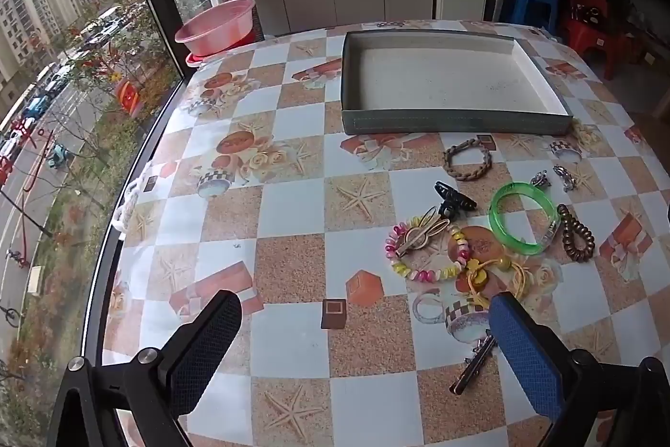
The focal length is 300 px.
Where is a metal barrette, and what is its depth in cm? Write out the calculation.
Position in the image: (433, 224)
Edges: (400, 256), (440, 216)
Size in the image = √((440 - 400)² + (256 - 216)²) = 57 px
Real size ≈ 5.0 cm
Distance from the camera = focal length · real size / size in the image = 300 · 5.0 / 57 = 26.3 cm
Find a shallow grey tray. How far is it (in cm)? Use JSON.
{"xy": [404, 79], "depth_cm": 38.1}
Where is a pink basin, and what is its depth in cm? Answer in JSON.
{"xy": [217, 28], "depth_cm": 90.1}
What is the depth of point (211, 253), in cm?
26.3
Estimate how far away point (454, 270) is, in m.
0.23
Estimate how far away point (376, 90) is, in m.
0.37
